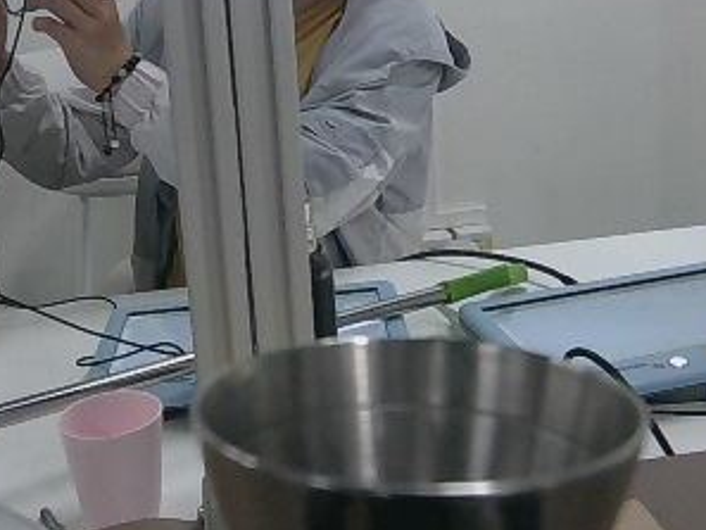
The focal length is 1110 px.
point (219, 276) rearward offset from point (595, 417):
388 mm
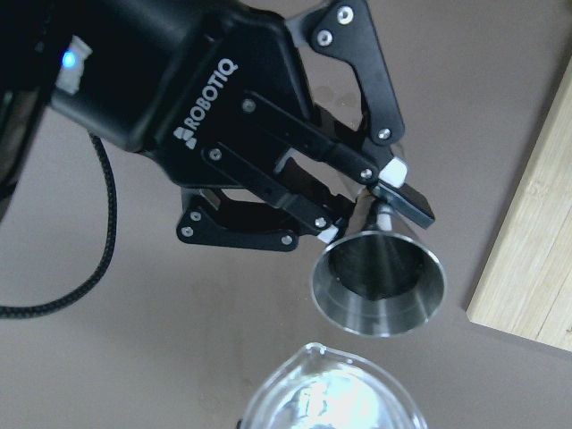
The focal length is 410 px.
point (71, 407) rearward offset from point (533, 70):
261 mm
